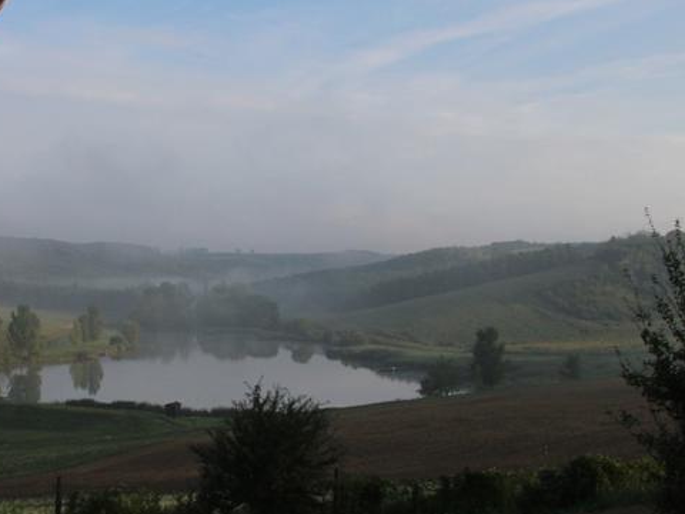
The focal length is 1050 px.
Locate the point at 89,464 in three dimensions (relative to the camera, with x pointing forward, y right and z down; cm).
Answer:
(3114, -770, 633)

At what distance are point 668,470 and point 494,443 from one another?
64.2 feet

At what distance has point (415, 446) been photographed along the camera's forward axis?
33.0m

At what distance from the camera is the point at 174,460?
30.2 m

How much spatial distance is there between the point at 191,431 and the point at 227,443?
19.4 metres

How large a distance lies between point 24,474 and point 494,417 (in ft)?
53.0

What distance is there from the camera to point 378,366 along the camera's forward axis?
7892 cm

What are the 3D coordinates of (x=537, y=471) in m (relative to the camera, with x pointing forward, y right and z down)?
(23.38, 4.16, 4.66)

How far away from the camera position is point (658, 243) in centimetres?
1330

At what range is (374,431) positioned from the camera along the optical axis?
36.6 metres

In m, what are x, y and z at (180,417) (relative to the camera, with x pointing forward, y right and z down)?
(47.59, -7.46, 7.40)

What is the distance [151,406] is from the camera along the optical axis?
5108 centimetres

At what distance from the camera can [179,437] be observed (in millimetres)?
36648

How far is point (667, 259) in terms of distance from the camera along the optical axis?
13.4m

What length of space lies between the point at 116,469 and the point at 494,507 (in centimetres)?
1228

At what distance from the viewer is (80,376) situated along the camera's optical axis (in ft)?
244
